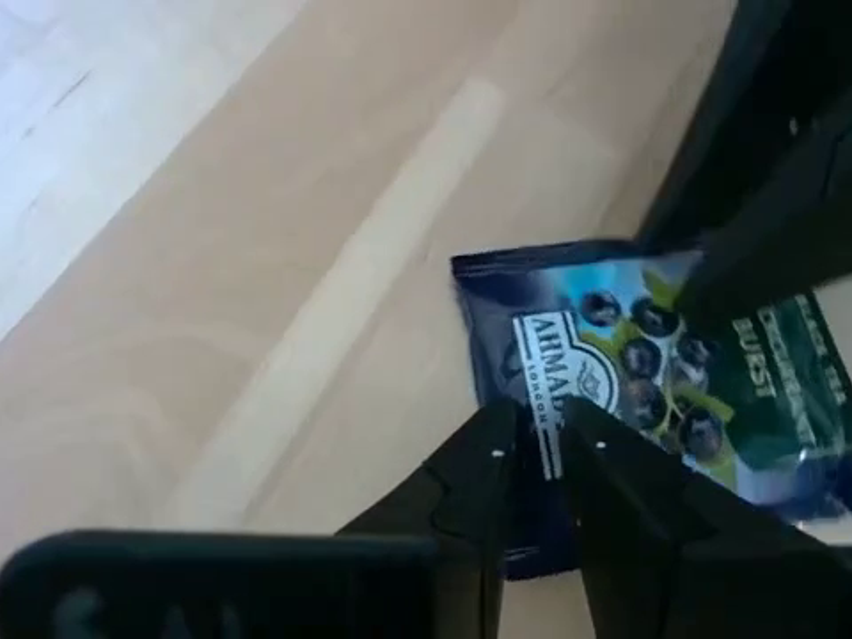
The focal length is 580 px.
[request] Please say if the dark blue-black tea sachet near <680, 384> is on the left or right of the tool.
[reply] Right
